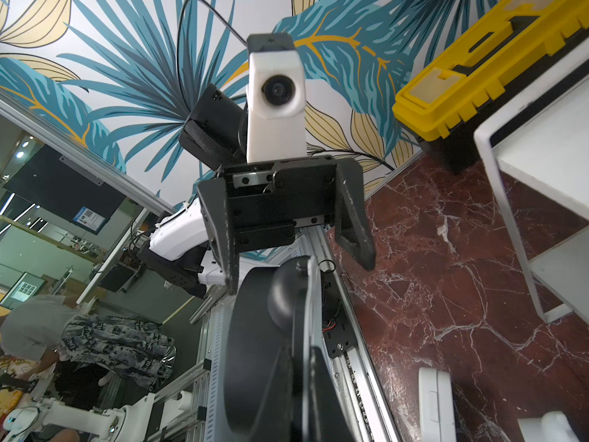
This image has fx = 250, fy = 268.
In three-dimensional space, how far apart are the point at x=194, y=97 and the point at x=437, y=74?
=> The estimated distance from the point at x=437, y=74 to the point at x=194, y=97 is 54.2 centimeters.
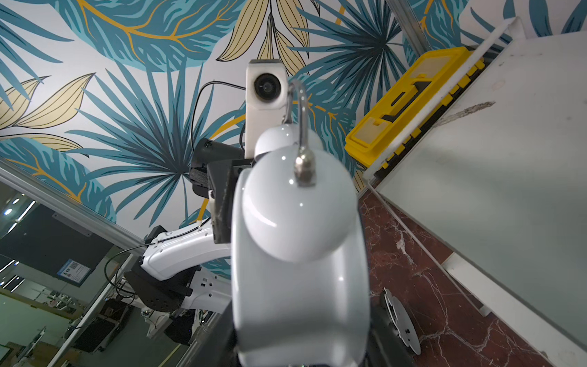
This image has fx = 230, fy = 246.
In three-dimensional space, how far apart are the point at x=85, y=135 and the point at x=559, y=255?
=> The estimated distance from the point at x=559, y=255 to the point at x=85, y=135 is 82.3 centimeters.
